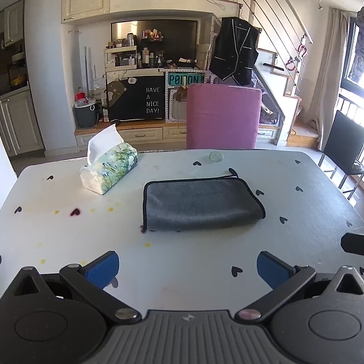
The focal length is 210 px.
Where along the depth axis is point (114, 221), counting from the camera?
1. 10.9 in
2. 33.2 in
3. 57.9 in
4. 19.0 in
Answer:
4
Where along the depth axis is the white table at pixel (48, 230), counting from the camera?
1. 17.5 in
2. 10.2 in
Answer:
1
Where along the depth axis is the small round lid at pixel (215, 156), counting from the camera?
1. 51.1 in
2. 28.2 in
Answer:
2
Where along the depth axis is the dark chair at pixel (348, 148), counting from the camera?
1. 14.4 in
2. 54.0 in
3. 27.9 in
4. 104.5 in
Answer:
2
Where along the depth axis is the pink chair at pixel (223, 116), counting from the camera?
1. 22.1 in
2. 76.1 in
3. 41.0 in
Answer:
2
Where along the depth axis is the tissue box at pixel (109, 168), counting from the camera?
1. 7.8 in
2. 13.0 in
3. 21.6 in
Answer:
3
